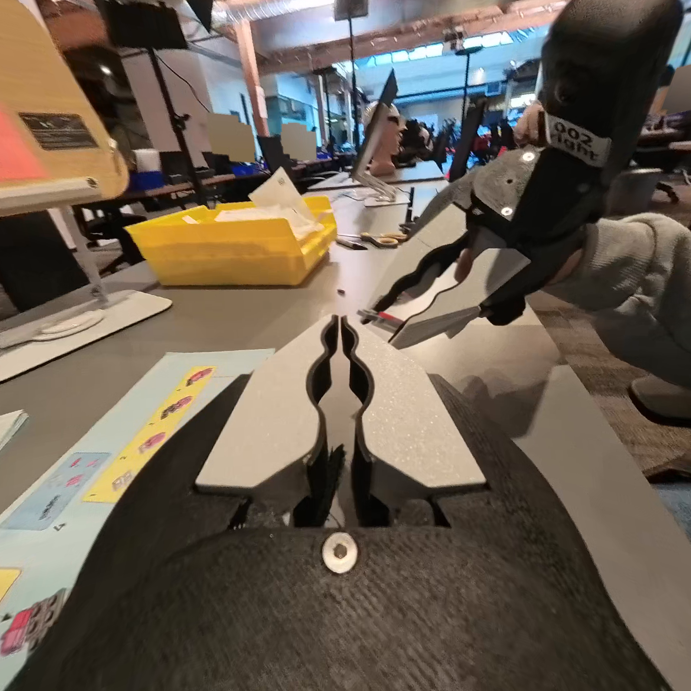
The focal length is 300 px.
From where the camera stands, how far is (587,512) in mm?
158

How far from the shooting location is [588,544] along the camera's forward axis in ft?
0.478

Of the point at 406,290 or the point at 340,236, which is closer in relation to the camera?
the point at 406,290

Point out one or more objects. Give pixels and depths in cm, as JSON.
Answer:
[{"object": "assembly", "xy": [388, 316], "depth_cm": 19.9}, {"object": "yellow bin", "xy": [234, 243], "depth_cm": 44.9}]

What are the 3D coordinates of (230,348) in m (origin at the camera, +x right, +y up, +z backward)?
(-0.128, -0.003, -0.330)

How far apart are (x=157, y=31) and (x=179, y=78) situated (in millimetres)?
5922

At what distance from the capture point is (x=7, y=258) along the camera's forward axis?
6.668 feet

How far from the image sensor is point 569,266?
22.2 centimetres

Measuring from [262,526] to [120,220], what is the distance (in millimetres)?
2758

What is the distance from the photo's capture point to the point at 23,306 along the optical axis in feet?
6.939

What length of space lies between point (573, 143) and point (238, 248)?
405 mm

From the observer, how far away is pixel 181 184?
2223 millimetres

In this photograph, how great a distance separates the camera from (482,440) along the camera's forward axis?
7.5 centimetres

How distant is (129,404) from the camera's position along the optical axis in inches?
10.37

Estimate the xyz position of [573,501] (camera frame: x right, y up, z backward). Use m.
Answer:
(0.124, -0.085, -0.163)

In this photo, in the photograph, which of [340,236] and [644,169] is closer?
[340,236]

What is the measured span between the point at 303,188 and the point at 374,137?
131.1 cm

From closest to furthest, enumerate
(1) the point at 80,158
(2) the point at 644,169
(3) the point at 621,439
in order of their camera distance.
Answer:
(1) the point at 80,158 → (3) the point at 621,439 → (2) the point at 644,169
